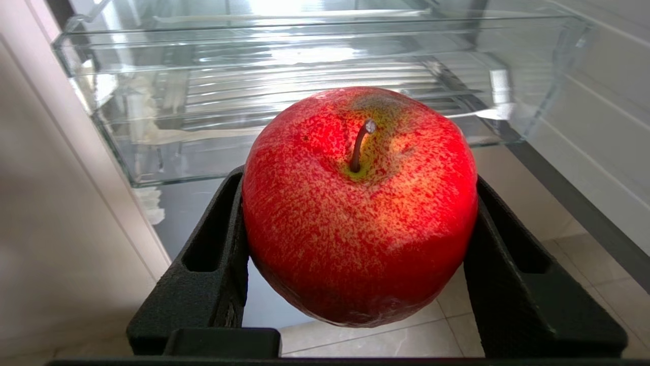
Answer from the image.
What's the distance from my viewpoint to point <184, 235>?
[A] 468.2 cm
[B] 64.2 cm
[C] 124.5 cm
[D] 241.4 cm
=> B
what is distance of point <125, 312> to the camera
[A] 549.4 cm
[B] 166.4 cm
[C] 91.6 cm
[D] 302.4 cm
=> C
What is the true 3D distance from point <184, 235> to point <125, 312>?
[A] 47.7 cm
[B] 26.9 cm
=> A
